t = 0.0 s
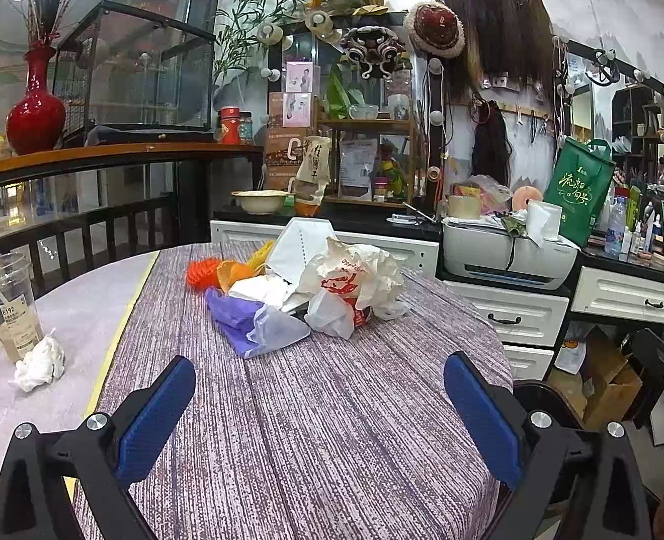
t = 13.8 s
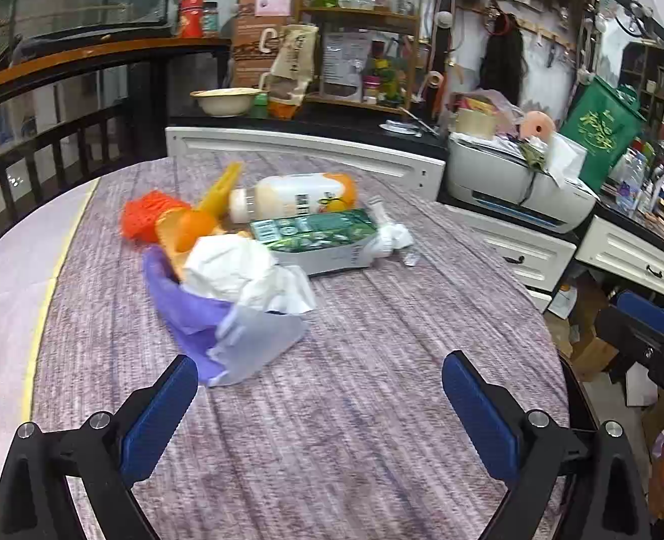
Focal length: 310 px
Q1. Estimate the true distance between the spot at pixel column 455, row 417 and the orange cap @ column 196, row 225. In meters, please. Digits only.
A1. 0.256

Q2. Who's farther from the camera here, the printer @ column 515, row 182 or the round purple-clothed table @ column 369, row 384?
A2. printer

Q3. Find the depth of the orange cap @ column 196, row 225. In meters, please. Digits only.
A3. 0.244

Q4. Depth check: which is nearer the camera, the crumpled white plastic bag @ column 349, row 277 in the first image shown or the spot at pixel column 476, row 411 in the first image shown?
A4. spot at pixel column 476, row 411 in the first image shown

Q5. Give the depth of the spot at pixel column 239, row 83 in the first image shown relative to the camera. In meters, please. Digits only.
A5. 1.300

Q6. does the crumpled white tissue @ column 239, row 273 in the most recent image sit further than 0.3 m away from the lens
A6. No

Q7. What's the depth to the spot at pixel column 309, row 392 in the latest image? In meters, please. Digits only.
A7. 0.202

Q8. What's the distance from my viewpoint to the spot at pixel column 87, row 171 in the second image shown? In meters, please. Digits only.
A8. 1.020

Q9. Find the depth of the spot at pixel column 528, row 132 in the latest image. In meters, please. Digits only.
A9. 0.815

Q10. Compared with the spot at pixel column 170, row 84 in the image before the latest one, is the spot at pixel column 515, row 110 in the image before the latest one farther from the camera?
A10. No

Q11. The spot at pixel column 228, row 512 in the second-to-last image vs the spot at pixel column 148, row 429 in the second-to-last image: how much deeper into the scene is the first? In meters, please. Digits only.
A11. 0.078

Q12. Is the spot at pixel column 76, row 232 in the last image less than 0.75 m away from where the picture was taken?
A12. Yes

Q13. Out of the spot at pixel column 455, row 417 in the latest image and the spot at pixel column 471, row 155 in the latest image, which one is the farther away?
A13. spot at pixel column 471, row 155 in the latest image

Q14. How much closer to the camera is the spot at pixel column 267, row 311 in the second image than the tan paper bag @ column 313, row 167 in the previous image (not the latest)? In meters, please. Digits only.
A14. 0.722

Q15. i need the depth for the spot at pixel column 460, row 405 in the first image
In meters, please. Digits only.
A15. 0.095

